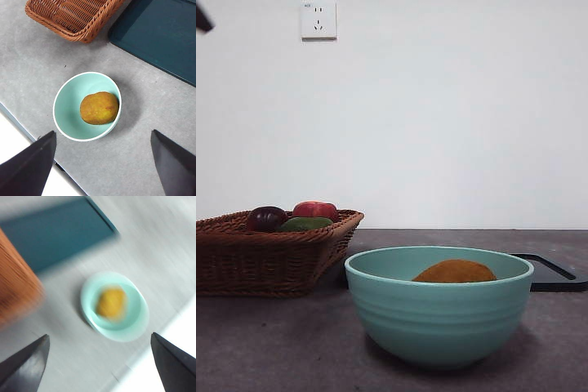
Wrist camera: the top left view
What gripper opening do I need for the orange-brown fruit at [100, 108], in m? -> 0.068 m
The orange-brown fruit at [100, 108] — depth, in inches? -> 12.8 in
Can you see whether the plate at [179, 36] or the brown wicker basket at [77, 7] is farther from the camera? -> the brown wicker basket
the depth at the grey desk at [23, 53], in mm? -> 487 mm
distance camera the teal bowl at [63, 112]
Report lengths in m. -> 0.357 m
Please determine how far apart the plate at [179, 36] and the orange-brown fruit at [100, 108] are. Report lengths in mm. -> 209 mm
